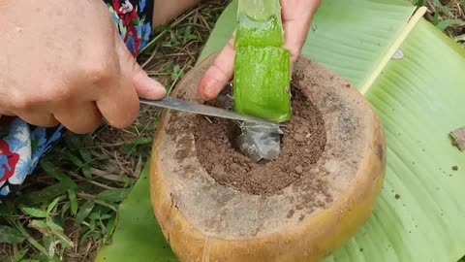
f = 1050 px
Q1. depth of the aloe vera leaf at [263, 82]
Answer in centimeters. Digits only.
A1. 69.0

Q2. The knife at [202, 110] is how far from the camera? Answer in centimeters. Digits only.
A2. 68.7

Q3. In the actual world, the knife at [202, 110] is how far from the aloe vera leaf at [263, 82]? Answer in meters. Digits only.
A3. 0.043

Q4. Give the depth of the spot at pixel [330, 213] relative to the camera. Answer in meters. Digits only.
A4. 0.665

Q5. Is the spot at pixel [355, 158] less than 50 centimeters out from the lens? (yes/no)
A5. No.

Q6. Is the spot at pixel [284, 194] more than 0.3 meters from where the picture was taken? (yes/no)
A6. Yes.

